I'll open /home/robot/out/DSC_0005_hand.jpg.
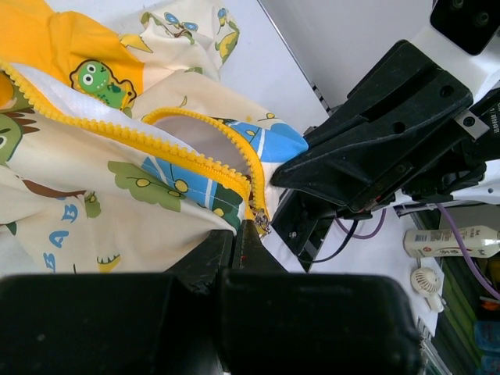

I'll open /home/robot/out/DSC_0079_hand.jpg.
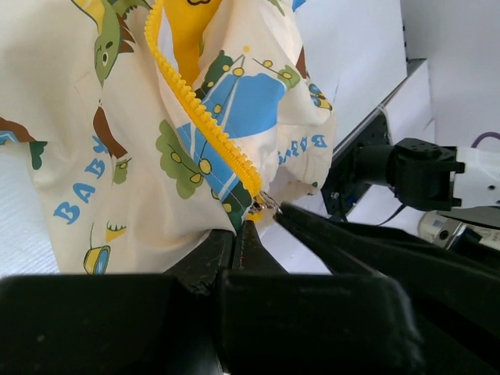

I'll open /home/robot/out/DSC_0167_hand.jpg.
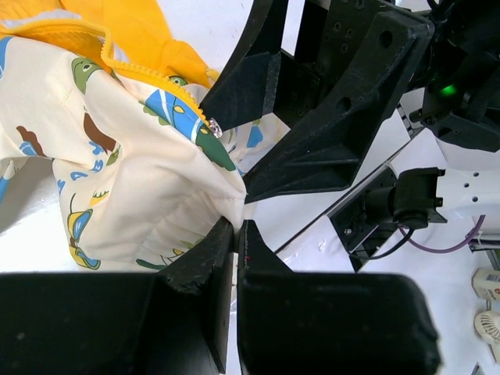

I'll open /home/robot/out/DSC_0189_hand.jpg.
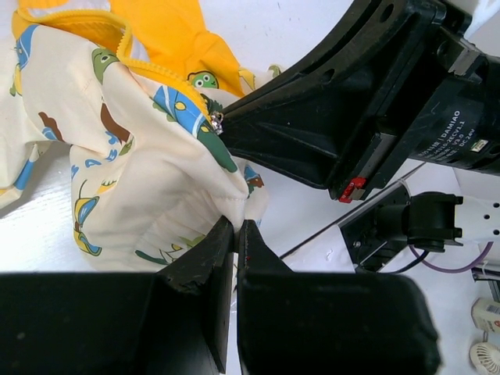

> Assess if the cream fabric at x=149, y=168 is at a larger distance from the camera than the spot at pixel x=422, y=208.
Nope.
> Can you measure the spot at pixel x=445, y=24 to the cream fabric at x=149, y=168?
14.5 cm.
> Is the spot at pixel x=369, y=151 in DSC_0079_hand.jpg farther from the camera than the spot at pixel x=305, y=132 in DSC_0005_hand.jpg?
Nope.
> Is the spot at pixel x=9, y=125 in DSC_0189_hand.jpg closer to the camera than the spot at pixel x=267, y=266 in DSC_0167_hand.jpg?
Nope.
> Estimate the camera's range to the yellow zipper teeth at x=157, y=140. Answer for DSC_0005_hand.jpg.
13.7 cm.
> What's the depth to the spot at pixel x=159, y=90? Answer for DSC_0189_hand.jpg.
15.2 cm.
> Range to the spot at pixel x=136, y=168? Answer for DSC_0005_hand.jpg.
14.8 cm.
